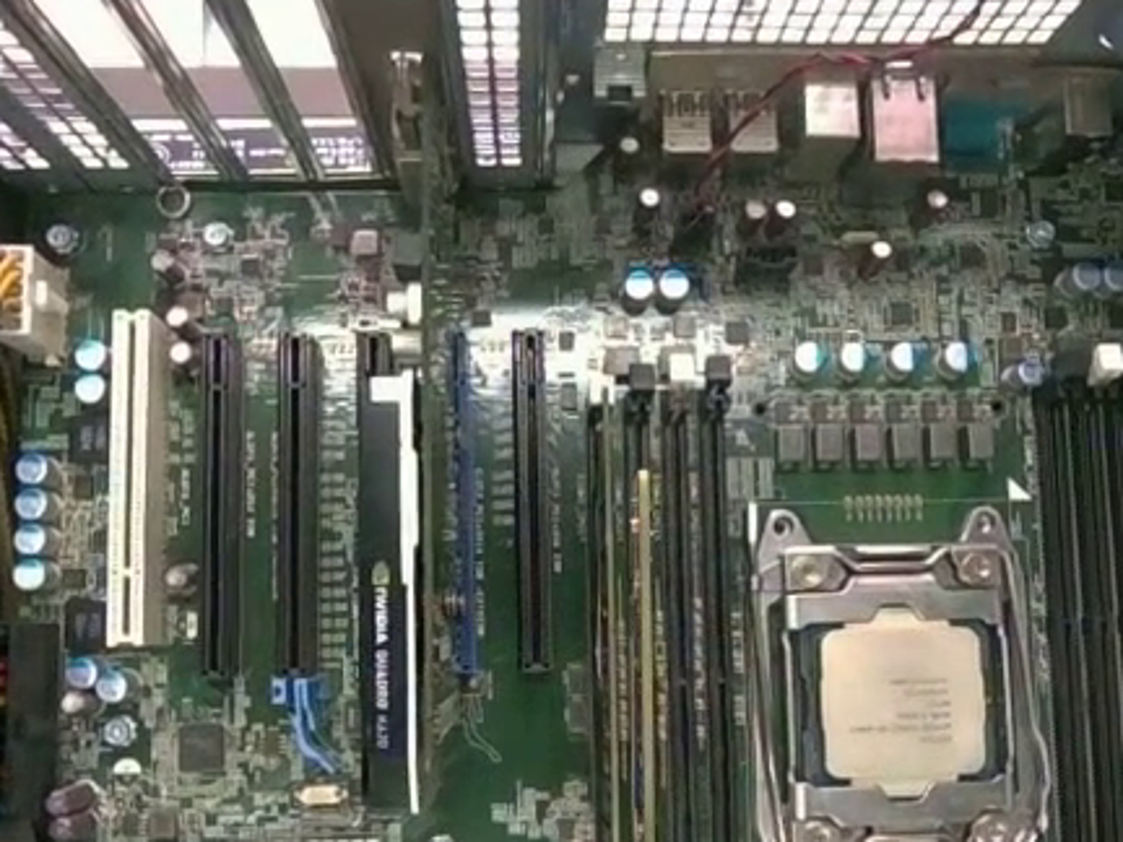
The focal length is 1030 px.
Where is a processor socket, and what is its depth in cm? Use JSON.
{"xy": [900, 697], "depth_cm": 26.8}
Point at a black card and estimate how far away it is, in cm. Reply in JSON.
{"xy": [388, 643], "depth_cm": 20.2}
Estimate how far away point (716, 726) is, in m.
0.270
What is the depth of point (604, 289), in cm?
28.3
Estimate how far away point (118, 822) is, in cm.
26.3
